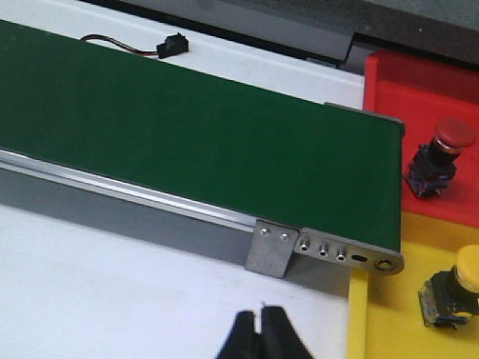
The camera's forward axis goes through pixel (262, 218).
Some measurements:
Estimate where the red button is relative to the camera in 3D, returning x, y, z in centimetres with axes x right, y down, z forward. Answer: 17.2, -7.7, 42.3
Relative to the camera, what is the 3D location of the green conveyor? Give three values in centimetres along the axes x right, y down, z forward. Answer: -15.4, -8.7, 38.1
